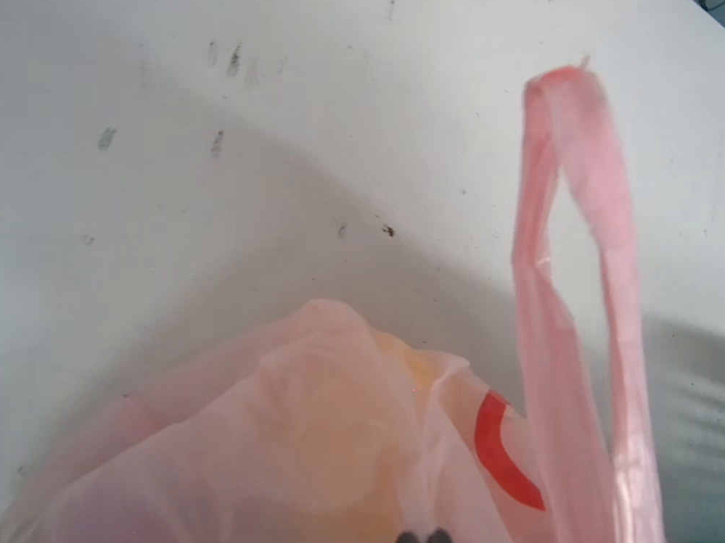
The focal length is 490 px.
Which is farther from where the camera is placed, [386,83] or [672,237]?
[672,237]

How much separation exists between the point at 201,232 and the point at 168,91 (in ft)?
0.186

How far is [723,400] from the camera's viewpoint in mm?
316

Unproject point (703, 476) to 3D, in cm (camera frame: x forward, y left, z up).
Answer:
(30.1, -22.8, -12.8)

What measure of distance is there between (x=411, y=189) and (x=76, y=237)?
0.472 feet

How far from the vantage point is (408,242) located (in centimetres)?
24.5

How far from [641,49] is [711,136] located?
0.286ft

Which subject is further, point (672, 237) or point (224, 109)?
point (672, 237)

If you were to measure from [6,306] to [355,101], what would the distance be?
161 mm

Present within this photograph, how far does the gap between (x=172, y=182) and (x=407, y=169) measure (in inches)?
4.28

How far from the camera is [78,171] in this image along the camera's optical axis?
0.201m

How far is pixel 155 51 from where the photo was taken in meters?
0.216

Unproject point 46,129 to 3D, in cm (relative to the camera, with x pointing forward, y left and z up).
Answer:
(19.9, 11.6, 5.0)

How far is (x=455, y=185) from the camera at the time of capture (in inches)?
10.20

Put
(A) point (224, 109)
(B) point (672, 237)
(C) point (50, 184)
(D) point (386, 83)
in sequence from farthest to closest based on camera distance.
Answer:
(B) point (672, 237)
(D) point (386, 83)
(A) point (224, 109)
(C) point (50, 184)

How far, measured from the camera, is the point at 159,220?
0.208 metres

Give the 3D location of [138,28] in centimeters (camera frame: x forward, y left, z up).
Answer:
(21.5, 9.0, 9.3)

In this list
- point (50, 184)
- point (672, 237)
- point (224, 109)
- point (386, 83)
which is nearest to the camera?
point (50, 184)

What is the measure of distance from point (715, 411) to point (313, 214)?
30.1cm

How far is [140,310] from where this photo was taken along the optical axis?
202mm

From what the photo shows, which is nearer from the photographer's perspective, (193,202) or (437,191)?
(193,202)

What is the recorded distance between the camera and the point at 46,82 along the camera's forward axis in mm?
201

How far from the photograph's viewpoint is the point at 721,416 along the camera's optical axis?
1.029ft
